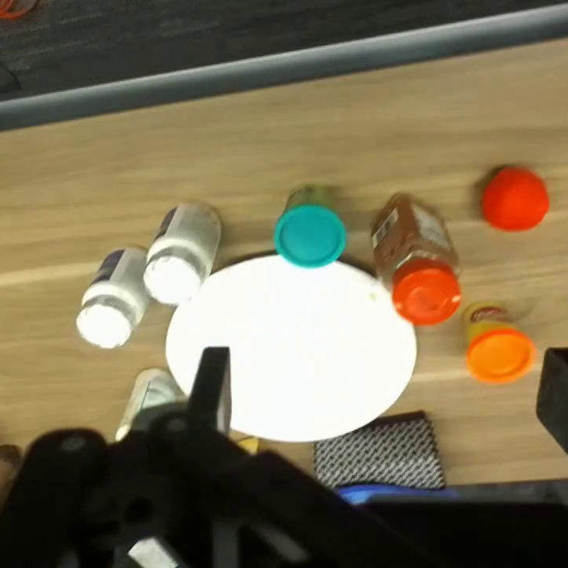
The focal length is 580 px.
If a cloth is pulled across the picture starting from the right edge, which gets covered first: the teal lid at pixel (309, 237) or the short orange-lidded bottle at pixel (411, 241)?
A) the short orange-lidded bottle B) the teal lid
A)
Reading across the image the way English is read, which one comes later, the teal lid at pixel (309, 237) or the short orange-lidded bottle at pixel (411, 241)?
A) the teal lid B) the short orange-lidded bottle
B)
